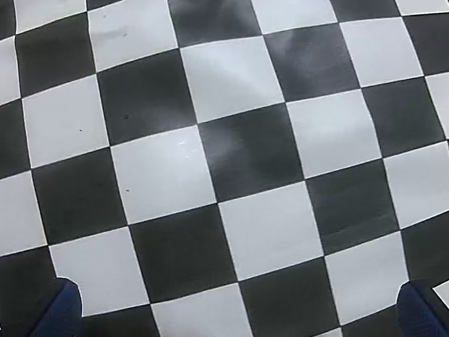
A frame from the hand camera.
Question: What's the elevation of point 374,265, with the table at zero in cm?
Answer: It's 0.0 cm up.

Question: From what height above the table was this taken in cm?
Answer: The camera is at 17.6 cm.

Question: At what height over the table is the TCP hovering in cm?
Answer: The drop is 4.5 cm.

